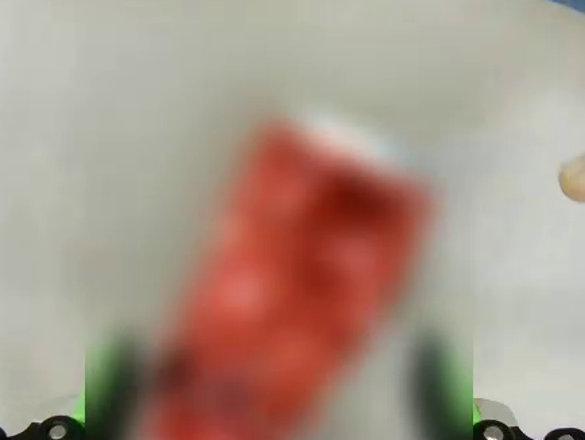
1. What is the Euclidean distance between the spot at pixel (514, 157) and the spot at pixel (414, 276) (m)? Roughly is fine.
About 0.06 meters apart.
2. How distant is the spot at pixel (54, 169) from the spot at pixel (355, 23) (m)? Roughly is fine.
It comes to 0.12 meters.
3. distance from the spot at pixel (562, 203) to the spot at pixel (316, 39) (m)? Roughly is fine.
roughly 0.11 meters
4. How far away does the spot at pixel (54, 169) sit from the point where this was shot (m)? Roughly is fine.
I'd say 0.17 meters.
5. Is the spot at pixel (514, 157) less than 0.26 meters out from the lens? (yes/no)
Yes
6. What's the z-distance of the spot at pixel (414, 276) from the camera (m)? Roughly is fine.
The camera is 0.17 meters from the spot at pixel (414, 276).
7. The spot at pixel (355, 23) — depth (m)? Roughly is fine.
It's 0.15 meters away.
